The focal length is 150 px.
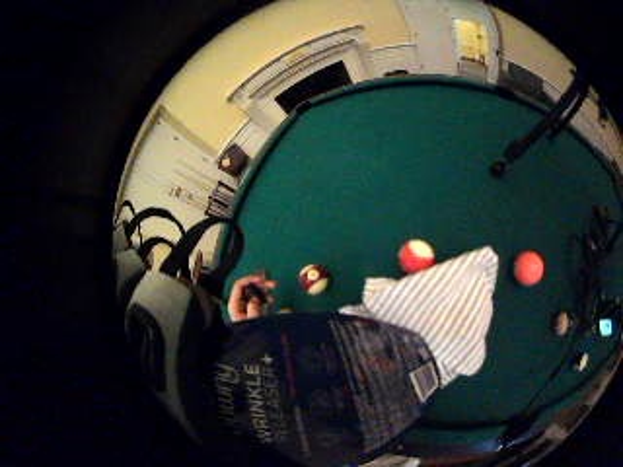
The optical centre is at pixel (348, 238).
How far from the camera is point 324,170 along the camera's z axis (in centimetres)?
43.6

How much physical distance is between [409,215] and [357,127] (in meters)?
0.415

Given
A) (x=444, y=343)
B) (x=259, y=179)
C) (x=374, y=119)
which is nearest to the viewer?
(x=444, y=343)

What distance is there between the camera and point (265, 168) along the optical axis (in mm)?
671

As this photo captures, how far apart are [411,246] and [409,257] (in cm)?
1.8

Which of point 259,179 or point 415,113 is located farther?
point 259,179

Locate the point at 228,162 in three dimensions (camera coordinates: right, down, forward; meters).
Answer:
(-1.831, -1.169, 1.651)

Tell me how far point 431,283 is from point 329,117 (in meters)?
0.799

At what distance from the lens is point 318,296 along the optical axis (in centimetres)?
30.5

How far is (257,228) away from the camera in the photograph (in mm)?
500

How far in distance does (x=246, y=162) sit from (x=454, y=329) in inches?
111.53

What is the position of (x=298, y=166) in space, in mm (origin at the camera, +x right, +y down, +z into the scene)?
(-192, -280, 514)

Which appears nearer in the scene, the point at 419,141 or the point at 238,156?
the point at 419,141

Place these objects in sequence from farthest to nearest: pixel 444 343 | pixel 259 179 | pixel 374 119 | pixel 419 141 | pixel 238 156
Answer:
pixel 238 156 > pixel 259 179 > pixel 374 119 > pixel 419 141 > pixel 444 343

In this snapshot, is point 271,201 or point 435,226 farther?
point 271,201

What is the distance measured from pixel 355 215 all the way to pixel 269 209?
0.357 metres

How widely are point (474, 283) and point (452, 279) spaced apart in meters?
0.030

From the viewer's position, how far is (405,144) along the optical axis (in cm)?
33.9

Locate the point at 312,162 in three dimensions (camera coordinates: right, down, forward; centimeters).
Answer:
(-13.0, -27.5, 48.3)

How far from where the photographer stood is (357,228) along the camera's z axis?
1.042ft

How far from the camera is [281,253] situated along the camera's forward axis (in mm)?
397

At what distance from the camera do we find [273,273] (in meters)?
0.390

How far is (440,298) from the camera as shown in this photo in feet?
0.516
